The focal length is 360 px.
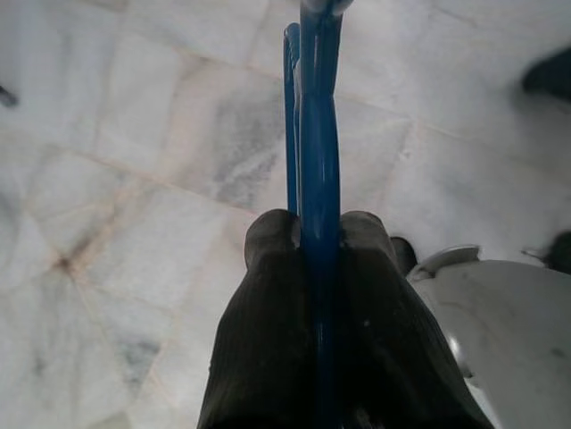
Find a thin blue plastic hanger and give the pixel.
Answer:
(314,161)

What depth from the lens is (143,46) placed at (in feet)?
2.159

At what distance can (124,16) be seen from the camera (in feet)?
2.196

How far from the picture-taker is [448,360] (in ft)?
0.210

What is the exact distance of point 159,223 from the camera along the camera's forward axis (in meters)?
0.670

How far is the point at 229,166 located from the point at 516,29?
516 millimetres

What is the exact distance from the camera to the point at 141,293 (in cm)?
67.8

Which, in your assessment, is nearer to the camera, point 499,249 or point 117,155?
point 499,249

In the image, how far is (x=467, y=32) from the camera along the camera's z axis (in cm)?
56.3

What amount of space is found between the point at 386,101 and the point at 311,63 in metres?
0.556

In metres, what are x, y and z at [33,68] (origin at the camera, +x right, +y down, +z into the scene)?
(-0.539, -0.324, 0.753)

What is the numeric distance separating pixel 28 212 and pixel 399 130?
29.26 inches

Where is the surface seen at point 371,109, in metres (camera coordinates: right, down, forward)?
(0.145, -0.183, 0.591)

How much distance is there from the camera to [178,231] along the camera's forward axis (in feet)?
2.176

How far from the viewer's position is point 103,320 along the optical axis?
0.692 metres

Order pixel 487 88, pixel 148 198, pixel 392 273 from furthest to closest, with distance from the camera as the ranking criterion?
1. pixel 148 198
2. pixel 487 88
3. pixel 392 273

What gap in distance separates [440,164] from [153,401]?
0.674 metres

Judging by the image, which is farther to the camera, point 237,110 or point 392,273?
point 237,110
